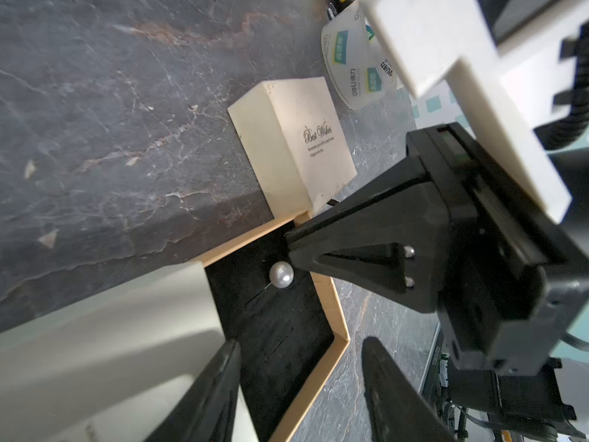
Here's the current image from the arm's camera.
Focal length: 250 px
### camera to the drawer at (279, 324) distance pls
I'd say 0.140 m.

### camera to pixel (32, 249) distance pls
I'd say 0.088 m.

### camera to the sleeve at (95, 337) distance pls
I'd say 0.070 m.

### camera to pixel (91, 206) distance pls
I'd say 0.101 m.

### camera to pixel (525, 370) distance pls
I'd say 0.097 m.

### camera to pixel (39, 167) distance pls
I'd say 0.092 m.

